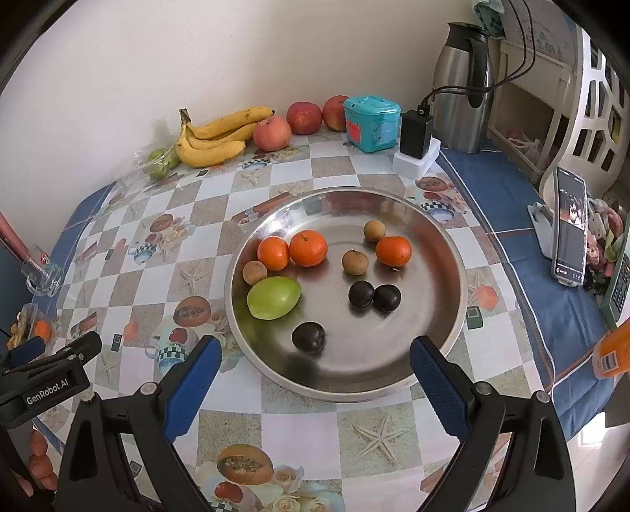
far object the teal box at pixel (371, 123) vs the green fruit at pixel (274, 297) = The teal box
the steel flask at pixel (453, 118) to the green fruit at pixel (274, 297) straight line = 46cm
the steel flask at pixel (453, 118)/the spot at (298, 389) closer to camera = The spot at (298, 389)
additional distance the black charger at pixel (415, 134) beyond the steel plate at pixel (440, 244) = 5cm
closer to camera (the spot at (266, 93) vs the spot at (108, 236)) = The spot at (108, 236)
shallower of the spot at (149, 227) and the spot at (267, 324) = The spot at (267, 324)
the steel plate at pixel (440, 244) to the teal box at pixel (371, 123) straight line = 23cm
